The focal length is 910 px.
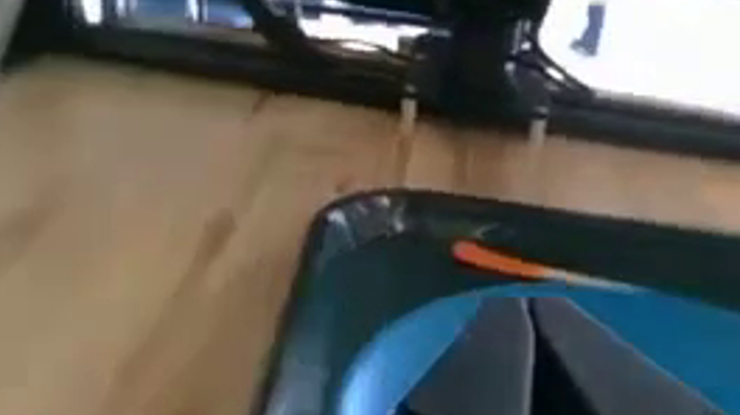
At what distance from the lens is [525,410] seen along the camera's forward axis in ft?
0.248

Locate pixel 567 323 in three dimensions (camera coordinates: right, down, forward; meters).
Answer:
(0.021, 0.012, 0.094)

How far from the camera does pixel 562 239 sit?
548mm

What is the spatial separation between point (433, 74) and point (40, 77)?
0.318 metres

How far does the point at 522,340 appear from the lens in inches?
3.53

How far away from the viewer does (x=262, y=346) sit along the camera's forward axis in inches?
16.92

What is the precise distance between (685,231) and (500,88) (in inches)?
9.88

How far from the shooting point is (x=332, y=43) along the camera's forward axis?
32.29 inches

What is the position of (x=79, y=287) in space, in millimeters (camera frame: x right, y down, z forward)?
(-140, 39, 461)

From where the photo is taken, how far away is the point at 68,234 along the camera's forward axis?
0.512m

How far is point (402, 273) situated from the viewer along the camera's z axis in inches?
19.97

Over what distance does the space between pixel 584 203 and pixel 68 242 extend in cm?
33.9

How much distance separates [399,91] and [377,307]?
0.342m

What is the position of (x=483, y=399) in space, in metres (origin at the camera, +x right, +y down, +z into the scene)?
(0.010, 0.016, 0.077)

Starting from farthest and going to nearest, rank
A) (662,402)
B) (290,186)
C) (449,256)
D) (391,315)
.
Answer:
(290,186), (449,256), (391,315), (662,402)

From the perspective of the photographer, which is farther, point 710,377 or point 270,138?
point 270,138

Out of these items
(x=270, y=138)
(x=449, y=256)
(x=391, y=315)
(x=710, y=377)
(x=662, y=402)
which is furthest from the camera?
(x=270, y=138)

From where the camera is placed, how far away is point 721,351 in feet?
1.356

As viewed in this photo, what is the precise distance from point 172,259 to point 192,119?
22.6 centimetres

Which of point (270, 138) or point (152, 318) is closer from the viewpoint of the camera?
point (152, 318)

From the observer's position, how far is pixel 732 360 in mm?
409

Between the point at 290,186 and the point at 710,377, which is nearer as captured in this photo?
the point at 710,377

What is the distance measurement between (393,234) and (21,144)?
0.860ft
